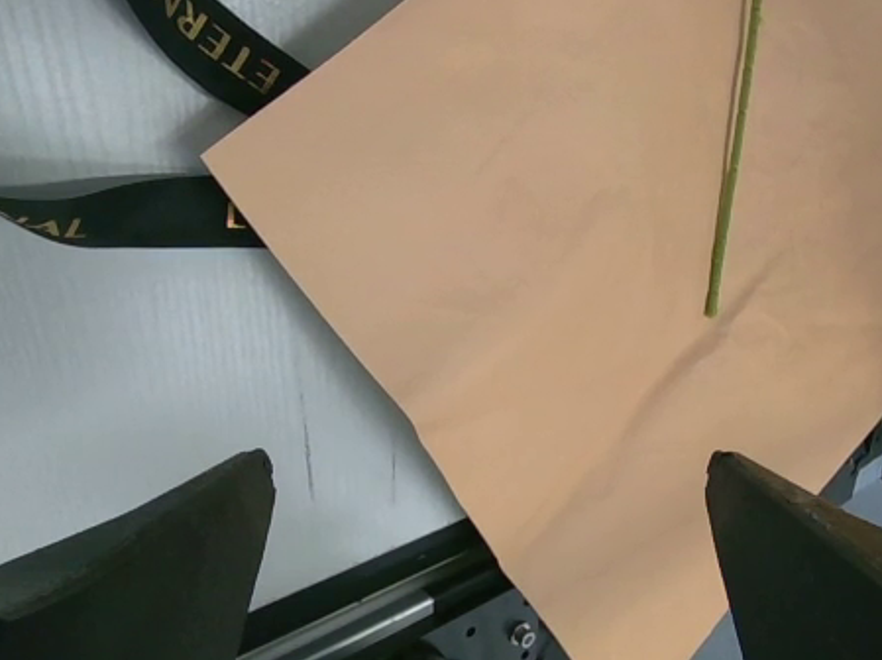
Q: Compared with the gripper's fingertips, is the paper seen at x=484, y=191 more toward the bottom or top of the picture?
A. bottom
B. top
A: B. top
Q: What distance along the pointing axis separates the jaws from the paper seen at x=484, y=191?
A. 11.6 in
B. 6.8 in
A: B. 6.8 in
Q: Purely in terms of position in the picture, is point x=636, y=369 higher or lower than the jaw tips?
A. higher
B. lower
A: A. higher
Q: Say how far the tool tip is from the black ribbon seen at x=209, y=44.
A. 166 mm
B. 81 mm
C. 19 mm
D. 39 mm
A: A. 166 mm
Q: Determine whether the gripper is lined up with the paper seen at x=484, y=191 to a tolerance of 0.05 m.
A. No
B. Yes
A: A. No
